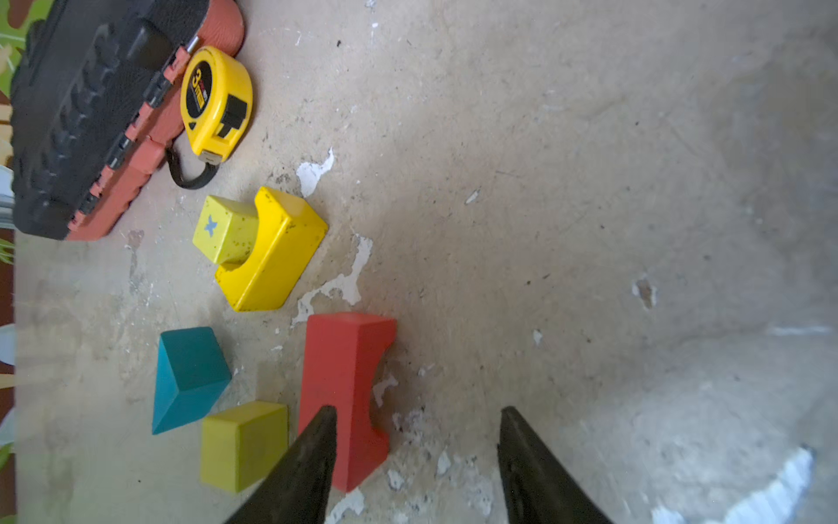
Should a gripper that must stay clear of the tape measure avoid moving left from the red arch, as seen by the camera?
yes
Would the tape measure need a longer hook than the red arch to pull it in to the camera?
yes
Which side of the red arch, right or left in the camera view, faces away from the tape measure?
right
